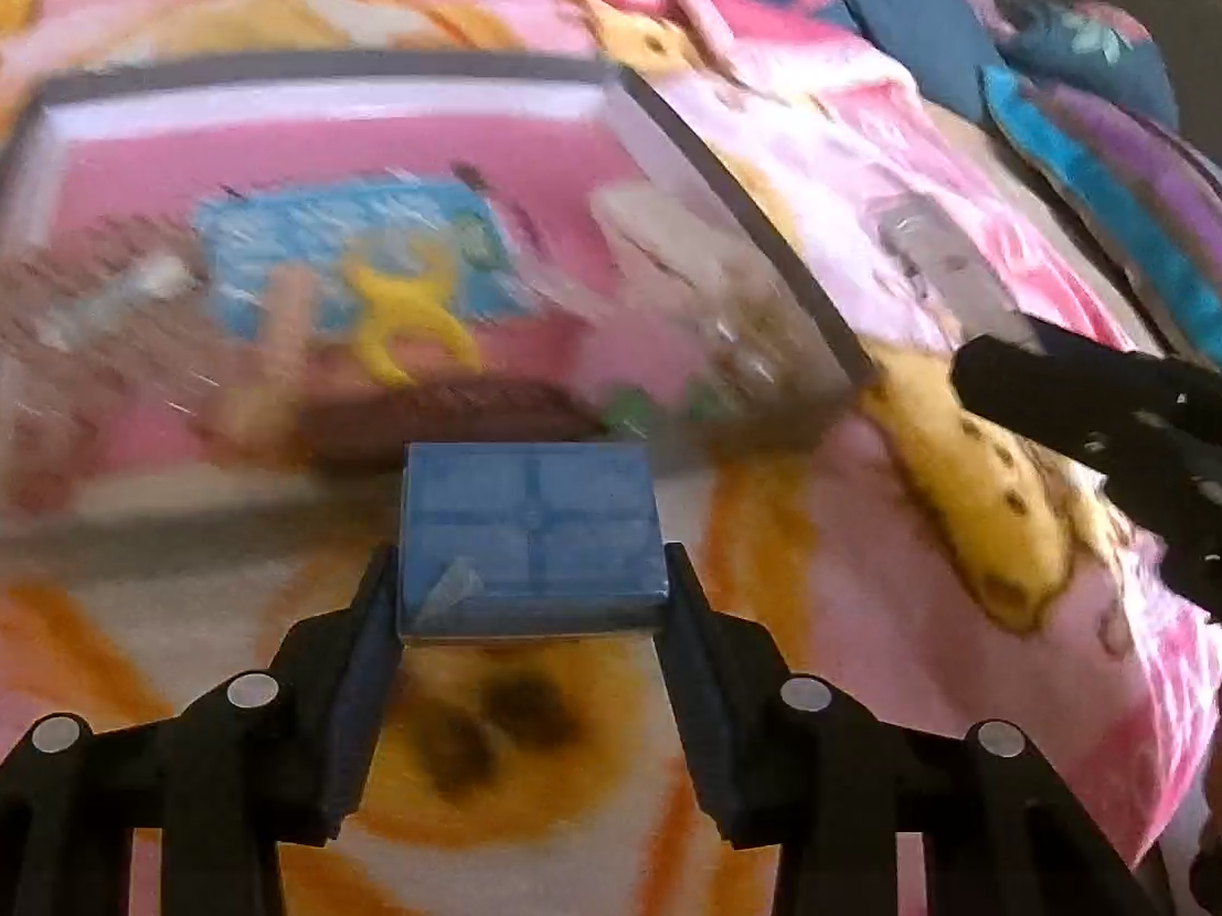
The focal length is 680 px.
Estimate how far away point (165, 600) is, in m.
0.155
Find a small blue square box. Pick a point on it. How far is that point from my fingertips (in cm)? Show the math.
Where the fingertips would meet: at (524, 578), depth ≈ 13.1 cm
Small blue square box: at (523, 542), depth ≈ 10.4 cm
Ahead = object depth − fingertip depth = 10.4 − 13.1 = -2.7 cm
Right of the fingertips ≈ 0.0 cm
Down from the fingertips ≈ -1.3 cm
Total distance = √(ahead² + right² + down²) = √((-2.7)² + 0.0² + (-1.3)²) = 3.0 cm
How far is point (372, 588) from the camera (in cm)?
10.1
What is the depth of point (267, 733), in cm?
7.0
